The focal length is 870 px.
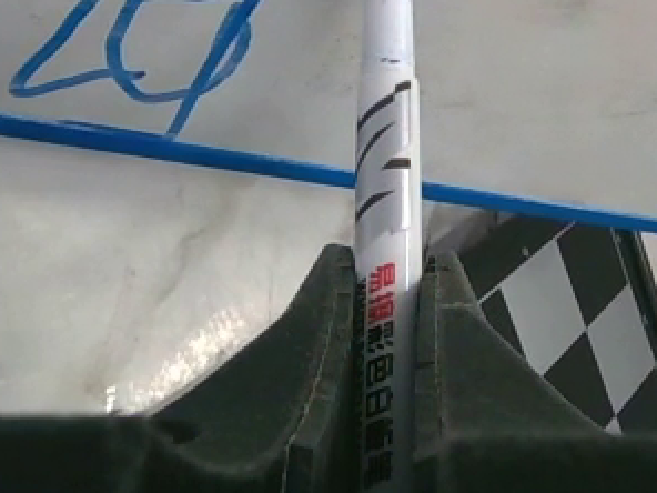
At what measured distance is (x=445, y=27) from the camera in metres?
0.171

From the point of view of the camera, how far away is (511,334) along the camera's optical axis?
27.8 centimetres

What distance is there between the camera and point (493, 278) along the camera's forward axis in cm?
27.5

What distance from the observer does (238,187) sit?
239 millimetres

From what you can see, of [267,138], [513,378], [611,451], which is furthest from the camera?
[267,138]

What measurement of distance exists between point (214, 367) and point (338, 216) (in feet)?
0.193

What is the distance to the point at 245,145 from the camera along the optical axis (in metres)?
0.186

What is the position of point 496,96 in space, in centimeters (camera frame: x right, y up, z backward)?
(3.8, 3.4, -19.1)

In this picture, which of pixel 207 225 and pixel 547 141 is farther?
pixel 207 225

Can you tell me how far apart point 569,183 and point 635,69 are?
41 millimetres

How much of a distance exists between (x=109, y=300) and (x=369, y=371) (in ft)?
0.435

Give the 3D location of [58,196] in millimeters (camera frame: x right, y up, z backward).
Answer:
(-61, 12, -207)

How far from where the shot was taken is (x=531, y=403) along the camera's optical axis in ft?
0.264

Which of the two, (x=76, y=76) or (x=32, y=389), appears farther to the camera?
(x=32, y=389)

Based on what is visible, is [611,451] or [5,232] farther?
[5,232]

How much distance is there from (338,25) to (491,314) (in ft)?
0.446

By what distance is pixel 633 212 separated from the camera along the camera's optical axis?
24.2 cm

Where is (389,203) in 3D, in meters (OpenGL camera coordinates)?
(0.009, 0.006, -0.129)

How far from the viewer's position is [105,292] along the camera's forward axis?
0.701 feet

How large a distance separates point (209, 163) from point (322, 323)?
91 millimetres

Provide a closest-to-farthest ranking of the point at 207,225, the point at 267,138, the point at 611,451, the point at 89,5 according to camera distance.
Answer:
1. the point at 611,451
2. the point at 89,5
3. the point at 267,138
4. the point at 207,225

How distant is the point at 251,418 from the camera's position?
0.255 ft

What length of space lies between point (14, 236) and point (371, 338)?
124 mm
